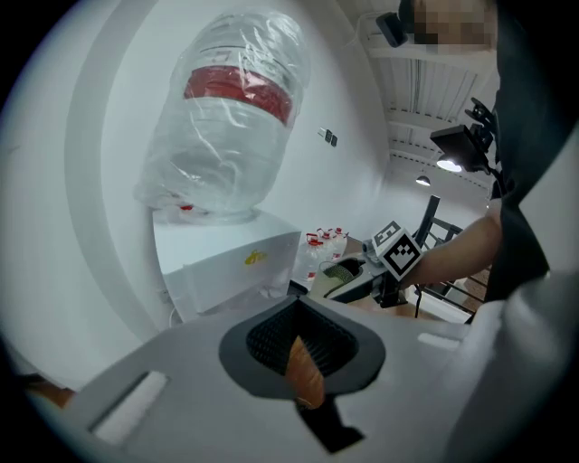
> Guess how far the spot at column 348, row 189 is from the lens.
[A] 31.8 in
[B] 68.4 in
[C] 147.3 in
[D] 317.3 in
[B]
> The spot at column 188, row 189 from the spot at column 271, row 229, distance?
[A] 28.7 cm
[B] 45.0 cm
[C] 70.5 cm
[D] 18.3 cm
[D]
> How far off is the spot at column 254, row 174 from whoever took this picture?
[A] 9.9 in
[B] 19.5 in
[A]
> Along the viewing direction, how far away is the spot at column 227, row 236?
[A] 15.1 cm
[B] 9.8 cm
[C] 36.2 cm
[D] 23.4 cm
[D]
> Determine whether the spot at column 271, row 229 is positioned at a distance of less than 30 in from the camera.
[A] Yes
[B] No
[A]
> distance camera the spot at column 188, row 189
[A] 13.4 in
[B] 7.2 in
[B]
